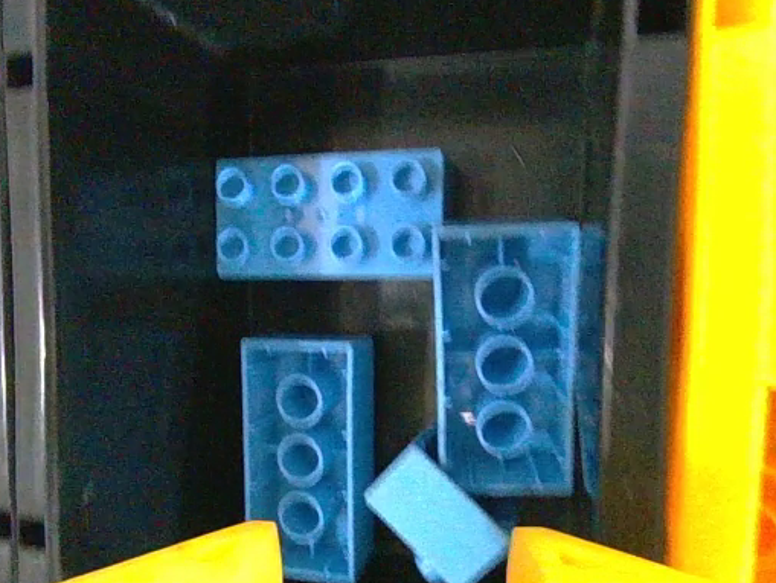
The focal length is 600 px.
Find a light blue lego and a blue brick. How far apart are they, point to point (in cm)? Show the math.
Light blue lego: at (455, 541), depth ~ 13.9 cm
Blue brick: at (505, 277), depth ~ 13.5 cm
Difference in the image plane ~ 6.2 cm
Depth difference = 13.9 - 13.5 = 0.4 cm
Total distance = sqrt(difference in the image plane**2 + depth difference**2) = sqrt(6.2**2 + 0.4**2) = 6.2 cm
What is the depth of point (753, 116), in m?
0.079
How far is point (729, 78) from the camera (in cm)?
7.9
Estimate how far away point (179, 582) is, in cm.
7.1
